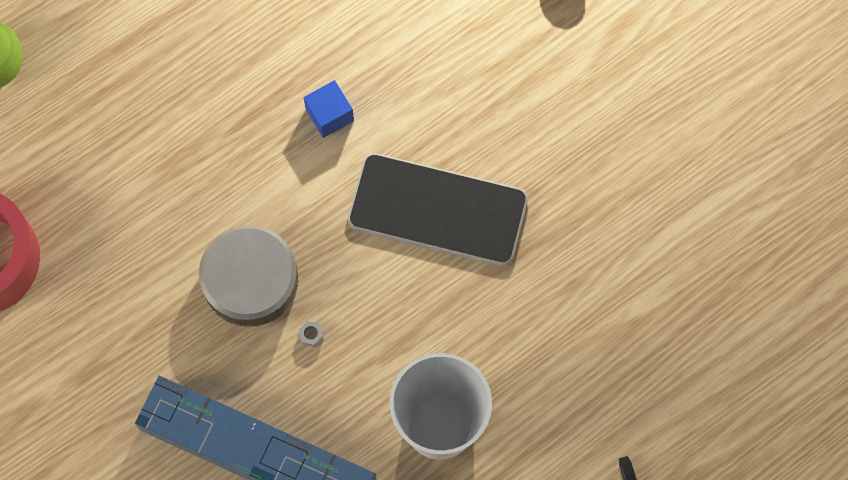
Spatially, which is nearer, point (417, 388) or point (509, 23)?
point (417, 388)

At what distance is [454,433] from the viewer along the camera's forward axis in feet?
5.50

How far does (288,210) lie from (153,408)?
0.22m

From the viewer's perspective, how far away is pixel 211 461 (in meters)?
1.66

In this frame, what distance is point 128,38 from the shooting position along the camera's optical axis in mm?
1779

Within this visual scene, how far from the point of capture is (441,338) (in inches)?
67.01

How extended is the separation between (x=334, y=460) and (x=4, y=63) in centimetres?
46.1

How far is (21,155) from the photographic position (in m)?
1.75

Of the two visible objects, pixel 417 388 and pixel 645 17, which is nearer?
pixel 417 388

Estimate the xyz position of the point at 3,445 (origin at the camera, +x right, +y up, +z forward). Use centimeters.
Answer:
(-36.3, -17.7, 167.6)

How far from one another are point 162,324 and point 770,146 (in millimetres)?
567

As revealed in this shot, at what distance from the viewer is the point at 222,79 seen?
1.77 meters

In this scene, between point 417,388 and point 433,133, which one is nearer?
point 417,388

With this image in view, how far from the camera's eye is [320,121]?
1723 millimetres

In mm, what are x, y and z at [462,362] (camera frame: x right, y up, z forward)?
(32, -101, 1593)

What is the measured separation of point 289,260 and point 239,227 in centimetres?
5.4

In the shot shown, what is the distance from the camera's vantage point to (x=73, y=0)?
1790mm

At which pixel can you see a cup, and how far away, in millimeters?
[440, 405], 1682 millimeters

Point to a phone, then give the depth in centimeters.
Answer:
[438,209], 172.6 centimeters
